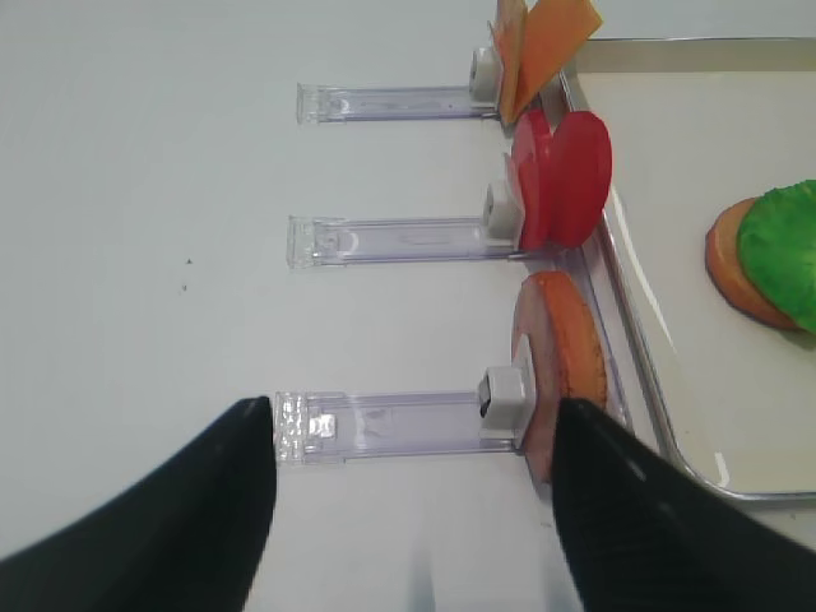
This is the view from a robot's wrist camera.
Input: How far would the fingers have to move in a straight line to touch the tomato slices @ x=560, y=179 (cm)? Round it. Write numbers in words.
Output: twenty-six centimetres
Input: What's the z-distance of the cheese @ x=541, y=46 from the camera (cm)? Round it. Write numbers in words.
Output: forty-four centimetres
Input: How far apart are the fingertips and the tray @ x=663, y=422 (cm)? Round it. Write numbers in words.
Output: twenty-six centimetres
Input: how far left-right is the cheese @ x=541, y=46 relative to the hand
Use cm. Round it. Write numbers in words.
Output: right nine centimetres
